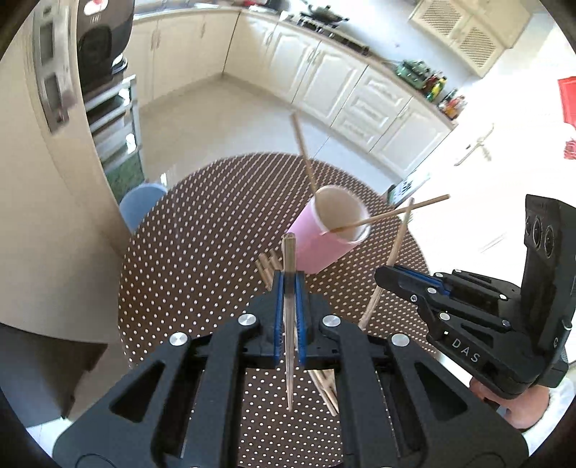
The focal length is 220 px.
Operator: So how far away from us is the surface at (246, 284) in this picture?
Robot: I'd say 10.8 in.
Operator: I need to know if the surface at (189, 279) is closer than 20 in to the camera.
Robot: yes
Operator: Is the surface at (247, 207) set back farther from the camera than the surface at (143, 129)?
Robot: no
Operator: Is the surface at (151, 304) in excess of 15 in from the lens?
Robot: no
